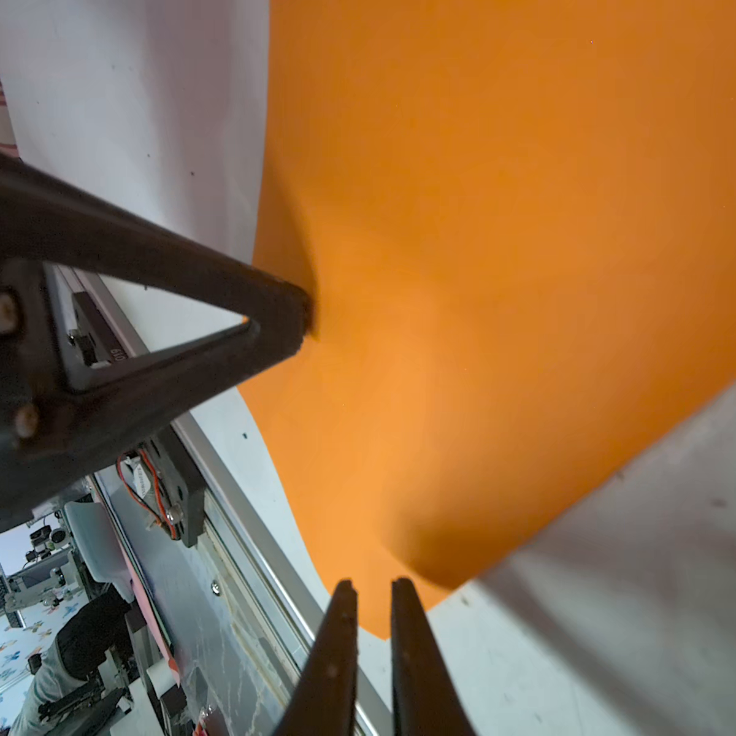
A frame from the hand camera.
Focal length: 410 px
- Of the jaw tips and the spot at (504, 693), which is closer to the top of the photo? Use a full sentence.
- The jaw tips are closer to the top edge than the spot at (504, 693).
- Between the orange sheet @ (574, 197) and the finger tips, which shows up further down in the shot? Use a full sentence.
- The finger tips are further down in the shot.
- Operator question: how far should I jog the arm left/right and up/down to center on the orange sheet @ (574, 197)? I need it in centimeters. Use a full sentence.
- Relative to where the gripper currently aims, the orange sheet @ (574, 197) lies 2.7 cm right and 8.2 cm up.
